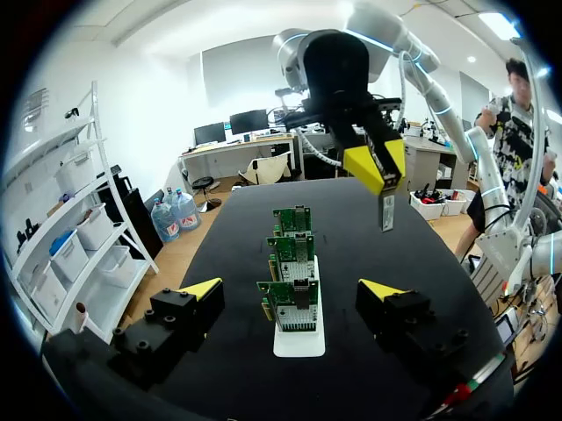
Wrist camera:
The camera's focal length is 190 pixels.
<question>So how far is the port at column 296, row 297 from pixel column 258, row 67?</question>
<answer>approx. 331 centimetres</answer>
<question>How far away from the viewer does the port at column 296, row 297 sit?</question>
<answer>approx. 18 centimetres</answer>
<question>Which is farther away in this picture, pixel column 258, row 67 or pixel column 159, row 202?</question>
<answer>pixel column 258, row 67</answer>
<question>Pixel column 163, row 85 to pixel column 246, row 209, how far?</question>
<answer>approx. 283 centimetres</answer>
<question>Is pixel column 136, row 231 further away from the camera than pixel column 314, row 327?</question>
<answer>yes</answer>
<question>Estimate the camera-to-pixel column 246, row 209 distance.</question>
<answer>approx. 64 centimetres</answer>
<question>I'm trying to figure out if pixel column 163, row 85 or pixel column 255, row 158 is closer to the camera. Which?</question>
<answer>pixel column 163, row 85</answer>
